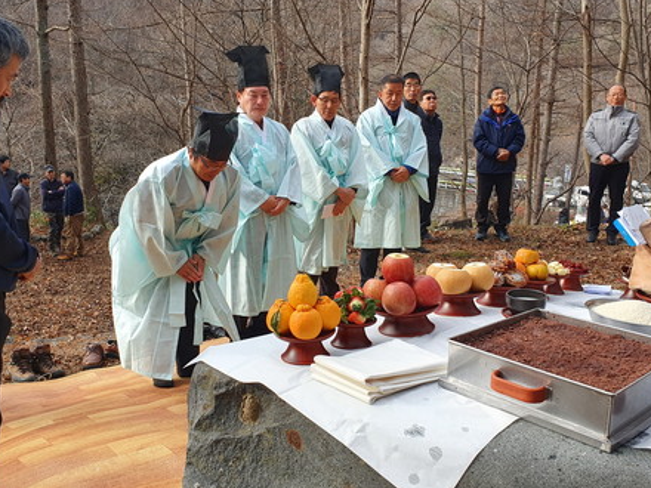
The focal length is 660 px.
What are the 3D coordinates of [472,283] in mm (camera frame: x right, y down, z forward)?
(562, 149, 2515)

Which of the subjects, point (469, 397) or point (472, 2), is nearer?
point (469, 397)

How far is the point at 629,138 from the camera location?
310 inches

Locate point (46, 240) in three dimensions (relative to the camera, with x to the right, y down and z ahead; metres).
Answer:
(-5.39, -0.07, 12.82)

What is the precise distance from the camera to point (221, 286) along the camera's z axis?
4.75m

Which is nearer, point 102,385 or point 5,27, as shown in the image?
point 5,27

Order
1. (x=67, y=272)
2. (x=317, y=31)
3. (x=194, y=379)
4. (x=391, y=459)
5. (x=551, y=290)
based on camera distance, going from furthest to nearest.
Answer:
(x=317, y=31) → (x=67, y=272) → (x=551, y=290) → (x=194, y=379) → (x=391, y=459)

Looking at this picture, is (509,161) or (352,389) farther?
(509,161)

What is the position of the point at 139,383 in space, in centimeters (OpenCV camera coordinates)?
(-118, 89, 419)

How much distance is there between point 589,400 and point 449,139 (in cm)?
2606

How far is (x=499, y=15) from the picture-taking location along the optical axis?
15.3 m

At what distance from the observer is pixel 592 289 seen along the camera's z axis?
2975 mm

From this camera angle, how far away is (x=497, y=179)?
8659 mm

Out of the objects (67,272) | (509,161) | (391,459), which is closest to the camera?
(391,459)

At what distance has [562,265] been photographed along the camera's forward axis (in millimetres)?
2975

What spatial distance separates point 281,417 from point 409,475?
0.54 meters

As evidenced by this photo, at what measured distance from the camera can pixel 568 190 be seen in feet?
44.8

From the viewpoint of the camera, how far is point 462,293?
8.21ft

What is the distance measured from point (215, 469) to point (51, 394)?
2.30 metres

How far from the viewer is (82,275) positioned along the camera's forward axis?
10.4 metres

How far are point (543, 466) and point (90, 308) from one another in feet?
25.9

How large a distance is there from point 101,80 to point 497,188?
18.6 metres

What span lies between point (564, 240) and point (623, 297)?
21.7 feet
